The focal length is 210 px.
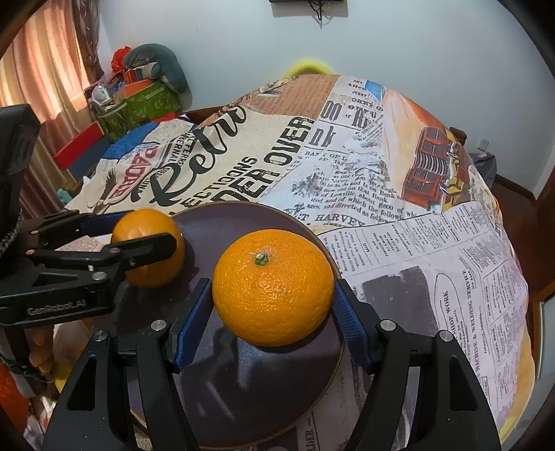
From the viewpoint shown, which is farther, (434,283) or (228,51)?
(228,51)

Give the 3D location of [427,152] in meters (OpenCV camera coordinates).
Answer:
(0.244, -0.122, 0.254)

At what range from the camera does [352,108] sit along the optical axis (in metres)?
0.335

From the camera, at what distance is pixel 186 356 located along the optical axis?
0.218 feet

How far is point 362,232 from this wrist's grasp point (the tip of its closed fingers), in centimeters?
9.5

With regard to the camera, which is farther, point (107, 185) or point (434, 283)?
point (107, 185)

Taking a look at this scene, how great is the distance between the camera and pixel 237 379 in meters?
0.110

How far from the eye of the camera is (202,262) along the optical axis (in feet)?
0.549

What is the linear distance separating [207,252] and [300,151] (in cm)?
21.1

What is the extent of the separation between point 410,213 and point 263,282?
6.91 inches

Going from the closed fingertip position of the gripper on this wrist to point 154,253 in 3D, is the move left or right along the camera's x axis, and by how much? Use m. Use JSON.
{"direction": "left", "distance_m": 0.075}

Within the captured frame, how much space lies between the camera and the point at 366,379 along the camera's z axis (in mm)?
101

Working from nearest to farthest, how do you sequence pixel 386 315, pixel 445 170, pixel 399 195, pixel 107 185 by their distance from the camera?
pixel 386 315 → pixel 399 195 → pixel 445 170 → pixel 107 185

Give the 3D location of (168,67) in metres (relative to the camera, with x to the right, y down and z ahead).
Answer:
(-0.702, -1.107, 1.023)

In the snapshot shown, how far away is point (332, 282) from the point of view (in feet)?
0.344

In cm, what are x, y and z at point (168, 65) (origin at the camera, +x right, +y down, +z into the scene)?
(-69.5, -111.8, 101.3)

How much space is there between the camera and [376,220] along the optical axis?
0.599 ft

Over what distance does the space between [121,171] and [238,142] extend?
20.8 cm

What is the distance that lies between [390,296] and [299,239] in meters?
0.082

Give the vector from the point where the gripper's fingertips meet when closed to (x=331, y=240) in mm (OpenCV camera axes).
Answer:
(47, -28, 40)

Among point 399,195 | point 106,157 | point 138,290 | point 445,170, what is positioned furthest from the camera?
point 106,157

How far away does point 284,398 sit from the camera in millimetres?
97

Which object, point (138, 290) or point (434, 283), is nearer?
point (434, 283)

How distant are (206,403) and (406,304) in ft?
0.495

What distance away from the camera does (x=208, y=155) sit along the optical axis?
0.325 m

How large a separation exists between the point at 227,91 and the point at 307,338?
60.76 inches

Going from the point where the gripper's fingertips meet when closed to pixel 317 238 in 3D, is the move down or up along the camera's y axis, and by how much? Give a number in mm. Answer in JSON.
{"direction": "up", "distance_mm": 30}
